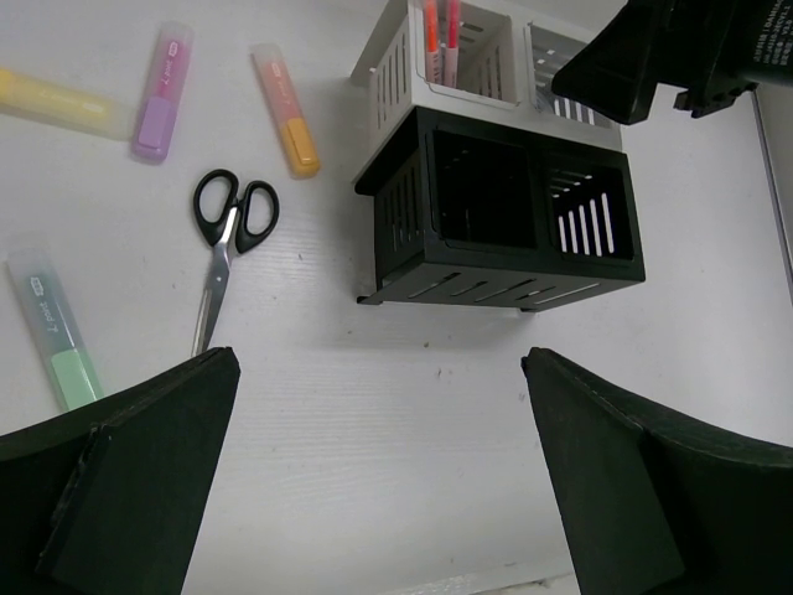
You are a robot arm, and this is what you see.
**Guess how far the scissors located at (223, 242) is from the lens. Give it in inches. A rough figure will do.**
The depth is 15 inches.

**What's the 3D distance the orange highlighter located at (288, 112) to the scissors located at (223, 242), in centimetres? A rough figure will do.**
My estimate is 12 centimetres.

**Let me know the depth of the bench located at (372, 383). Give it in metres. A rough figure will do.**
About 0.40 metres from the camera.

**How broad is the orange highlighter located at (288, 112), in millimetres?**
I'd put it at 26 millimetres.

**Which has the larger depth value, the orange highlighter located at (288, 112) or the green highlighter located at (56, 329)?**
Farther: the orange highlighter

